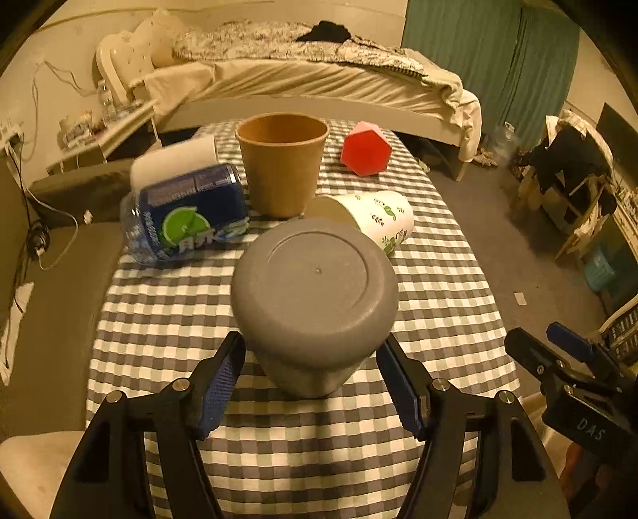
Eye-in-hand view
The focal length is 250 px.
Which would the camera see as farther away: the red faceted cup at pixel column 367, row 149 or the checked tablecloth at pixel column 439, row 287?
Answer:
the red faceted cup
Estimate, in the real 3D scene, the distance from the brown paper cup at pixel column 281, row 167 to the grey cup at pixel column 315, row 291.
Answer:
about 14.8 cm
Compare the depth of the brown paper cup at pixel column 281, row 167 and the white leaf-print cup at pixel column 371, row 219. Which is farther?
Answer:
the brown paper cup
